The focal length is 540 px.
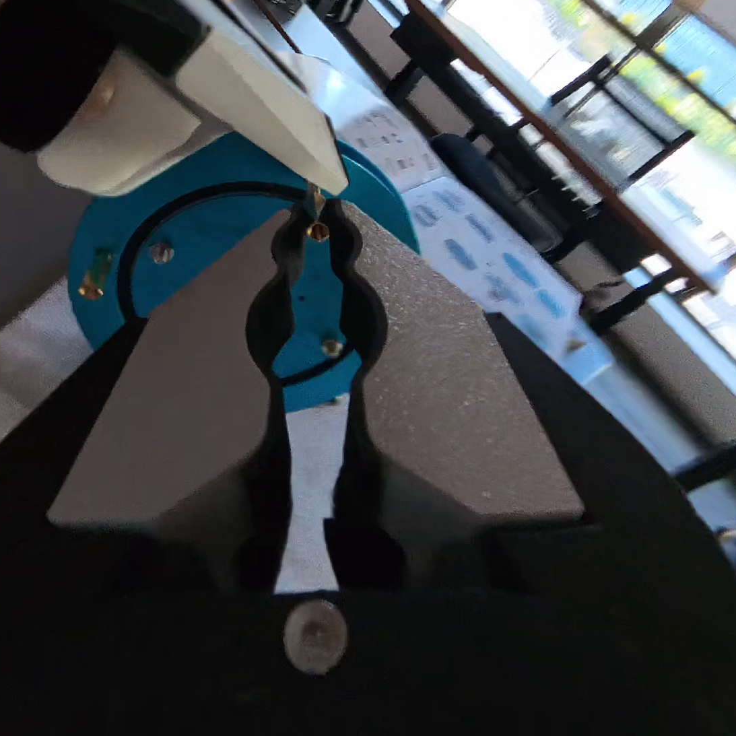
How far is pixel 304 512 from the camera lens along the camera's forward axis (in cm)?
23.2

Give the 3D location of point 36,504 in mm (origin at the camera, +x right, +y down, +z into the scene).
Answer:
(-40, 16, 67)

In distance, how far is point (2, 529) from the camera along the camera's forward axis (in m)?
0.065

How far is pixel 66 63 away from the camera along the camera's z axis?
0.097m

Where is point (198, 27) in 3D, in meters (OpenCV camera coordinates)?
(-0.035, -0.071, 0.098)

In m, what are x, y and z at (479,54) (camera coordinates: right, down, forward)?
(0.298, -0.835, 1.327)

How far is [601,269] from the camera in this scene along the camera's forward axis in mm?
3145

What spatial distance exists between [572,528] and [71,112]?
118 mm

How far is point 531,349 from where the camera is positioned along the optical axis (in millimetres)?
92

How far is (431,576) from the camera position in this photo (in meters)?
0.068

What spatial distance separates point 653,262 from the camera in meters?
2.728

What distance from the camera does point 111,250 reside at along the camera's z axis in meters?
0.165

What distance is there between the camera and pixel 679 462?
2.671 metres
